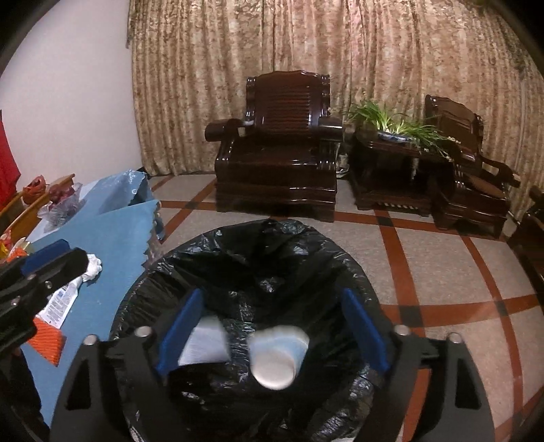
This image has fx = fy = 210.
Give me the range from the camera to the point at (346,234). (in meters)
It's roughly 1.176 m from the lens.
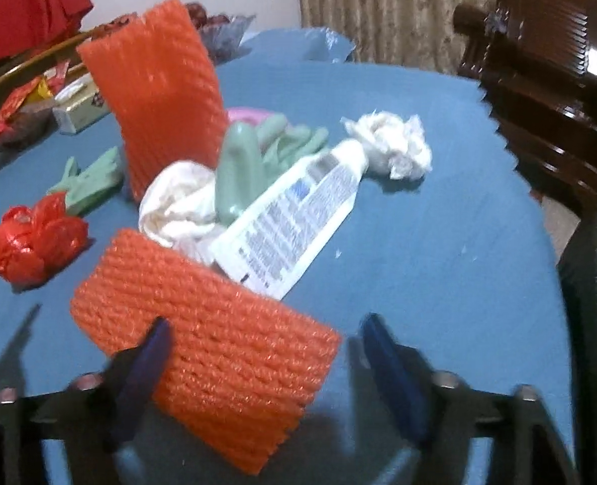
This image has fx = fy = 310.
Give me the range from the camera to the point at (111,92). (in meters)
It's roughly 0.156 m from the lens.
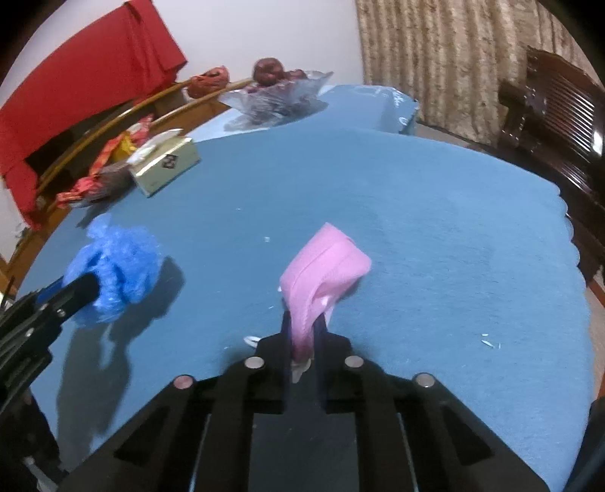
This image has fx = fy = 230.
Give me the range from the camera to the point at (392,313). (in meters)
It's roughly 0.131 m from the lens.
